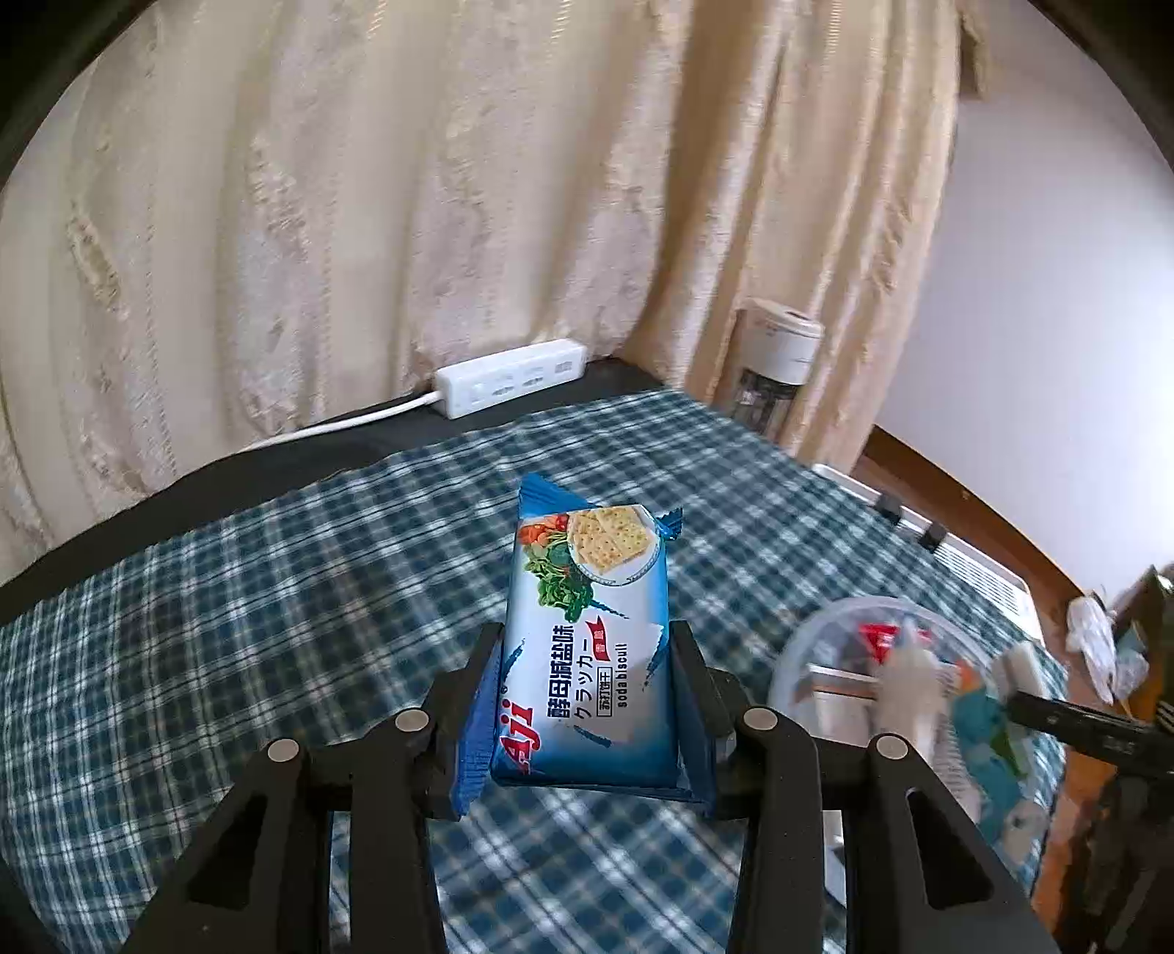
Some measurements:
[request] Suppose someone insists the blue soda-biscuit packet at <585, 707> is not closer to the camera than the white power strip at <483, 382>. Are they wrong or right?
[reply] wrong
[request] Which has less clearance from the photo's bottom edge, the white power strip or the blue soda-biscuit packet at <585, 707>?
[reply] the blue soda-biscuit packet
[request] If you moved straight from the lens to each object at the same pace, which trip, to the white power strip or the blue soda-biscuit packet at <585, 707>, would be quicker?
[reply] the blue soda-biscuit packet
